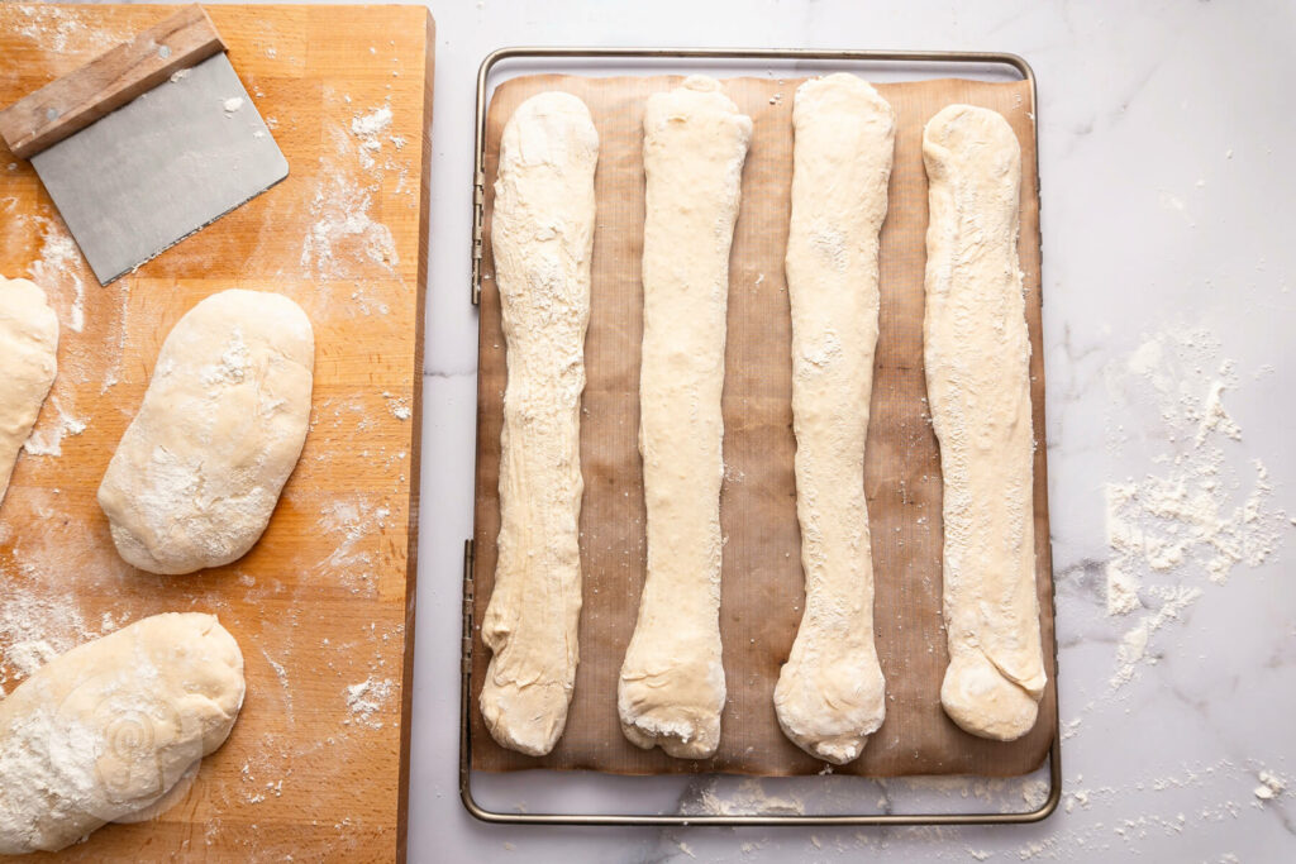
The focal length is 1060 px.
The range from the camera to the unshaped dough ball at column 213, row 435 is 58.5 centimeters.
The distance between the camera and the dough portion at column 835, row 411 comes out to 62.3 centimeters.
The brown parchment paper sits 64.2 centimeters from the camera.
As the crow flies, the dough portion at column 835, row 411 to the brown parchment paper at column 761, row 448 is 5.2 centimeters.
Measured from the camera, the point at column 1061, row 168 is 67.8 centimeters away.
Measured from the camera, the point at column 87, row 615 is 60.6 centimeters away.
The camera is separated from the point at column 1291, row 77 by 67.9 centimeters.
